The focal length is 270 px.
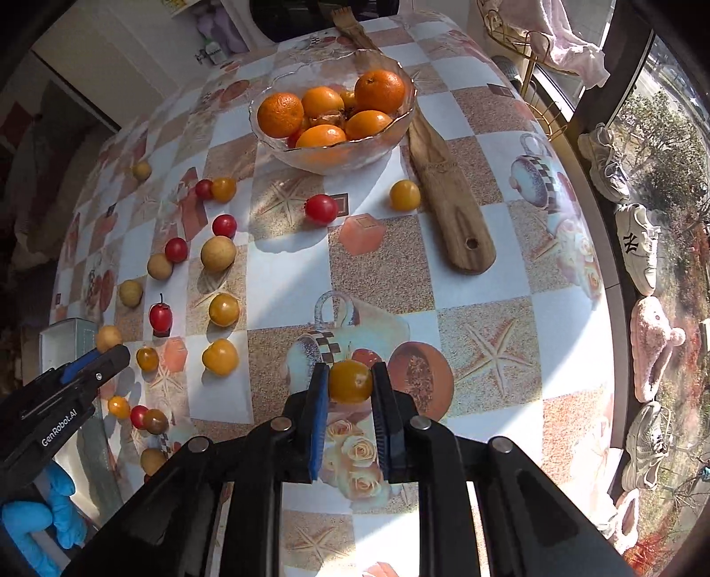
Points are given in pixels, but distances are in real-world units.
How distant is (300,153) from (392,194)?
2.55 inches

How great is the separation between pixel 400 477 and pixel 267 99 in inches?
9.03

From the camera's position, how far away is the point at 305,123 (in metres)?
0.18

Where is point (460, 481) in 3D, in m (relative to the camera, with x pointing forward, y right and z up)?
(0.048, 0.025, -0.040)

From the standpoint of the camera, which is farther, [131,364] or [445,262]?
[131,364]

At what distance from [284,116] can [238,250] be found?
4.18 inches

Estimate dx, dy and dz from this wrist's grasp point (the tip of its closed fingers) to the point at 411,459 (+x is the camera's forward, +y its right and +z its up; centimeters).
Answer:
(-6.4, 1.6, -0.7)

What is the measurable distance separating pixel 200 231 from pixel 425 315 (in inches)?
7.69

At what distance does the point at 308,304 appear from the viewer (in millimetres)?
175

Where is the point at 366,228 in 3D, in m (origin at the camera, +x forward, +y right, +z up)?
(0.178, 0.012, 0.050)

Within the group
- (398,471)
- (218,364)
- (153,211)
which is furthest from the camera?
(153,211)

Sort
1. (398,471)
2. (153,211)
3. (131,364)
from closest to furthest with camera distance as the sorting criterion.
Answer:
1. (398,471)
2. (131,364)
3. (153,211)

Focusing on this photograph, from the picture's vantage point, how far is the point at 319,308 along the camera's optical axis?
173 mm

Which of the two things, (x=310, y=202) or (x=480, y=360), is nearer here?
(x=480, y=360)

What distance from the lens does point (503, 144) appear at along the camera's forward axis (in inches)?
6.34

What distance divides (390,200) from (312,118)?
94mm

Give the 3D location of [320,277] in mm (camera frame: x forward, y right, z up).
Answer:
(177, -18, 17)

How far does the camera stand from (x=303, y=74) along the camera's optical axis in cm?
17.4

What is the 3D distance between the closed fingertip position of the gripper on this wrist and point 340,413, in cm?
4.2

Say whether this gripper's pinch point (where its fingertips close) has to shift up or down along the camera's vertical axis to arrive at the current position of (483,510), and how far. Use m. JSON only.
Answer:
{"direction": "down", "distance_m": 0.017}

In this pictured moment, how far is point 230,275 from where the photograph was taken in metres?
0.19

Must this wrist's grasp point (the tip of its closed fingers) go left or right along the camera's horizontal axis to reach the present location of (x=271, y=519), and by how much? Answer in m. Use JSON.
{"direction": "left", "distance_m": 0.017}

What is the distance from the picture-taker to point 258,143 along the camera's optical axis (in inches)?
8.56

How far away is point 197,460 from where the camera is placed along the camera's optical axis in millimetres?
55

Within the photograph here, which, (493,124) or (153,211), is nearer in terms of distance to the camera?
(493,124)

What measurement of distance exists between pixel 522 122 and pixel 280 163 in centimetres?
21.6

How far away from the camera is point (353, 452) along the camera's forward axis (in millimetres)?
151
